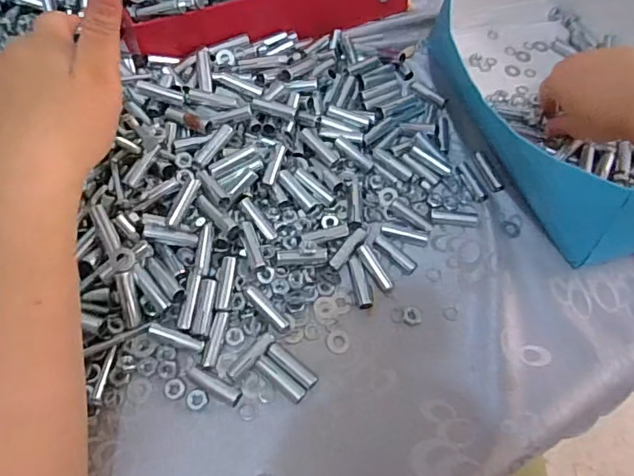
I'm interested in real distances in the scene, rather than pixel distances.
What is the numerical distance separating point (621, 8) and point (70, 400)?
604 millimetres

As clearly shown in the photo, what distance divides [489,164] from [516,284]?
0.117 meters

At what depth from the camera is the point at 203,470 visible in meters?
0.342

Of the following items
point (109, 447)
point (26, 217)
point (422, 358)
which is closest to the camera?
point (26, 217)

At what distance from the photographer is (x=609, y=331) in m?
0.403

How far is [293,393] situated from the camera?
1.182 feet

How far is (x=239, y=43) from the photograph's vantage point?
47.9cm

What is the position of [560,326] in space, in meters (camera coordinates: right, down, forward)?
(0.185, 0.066, 0.402)

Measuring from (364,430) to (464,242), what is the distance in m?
0.170

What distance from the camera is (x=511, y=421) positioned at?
1.210 feet

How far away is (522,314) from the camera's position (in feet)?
1.327

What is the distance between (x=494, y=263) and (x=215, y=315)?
0.222 meters

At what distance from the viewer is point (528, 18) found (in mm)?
567

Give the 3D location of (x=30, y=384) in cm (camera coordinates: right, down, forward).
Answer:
(-13.4, 6.7, 25.4)

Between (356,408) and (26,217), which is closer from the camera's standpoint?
(26,217)

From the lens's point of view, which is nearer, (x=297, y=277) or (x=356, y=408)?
(x=356, y=408)

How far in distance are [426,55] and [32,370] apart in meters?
0.460

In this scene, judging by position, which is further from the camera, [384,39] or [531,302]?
[384,39]

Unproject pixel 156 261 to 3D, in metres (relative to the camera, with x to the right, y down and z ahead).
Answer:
(-0.117, 0.016, 0.388)

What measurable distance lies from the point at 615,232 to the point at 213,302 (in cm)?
29.7

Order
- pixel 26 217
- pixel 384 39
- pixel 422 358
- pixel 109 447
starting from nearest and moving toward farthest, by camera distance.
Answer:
pixel 26 217 → pixel 109 447 → pixel 422 358 → pixel 384 39

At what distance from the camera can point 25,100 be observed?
258 millimetres

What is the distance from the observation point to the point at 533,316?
40.5cm
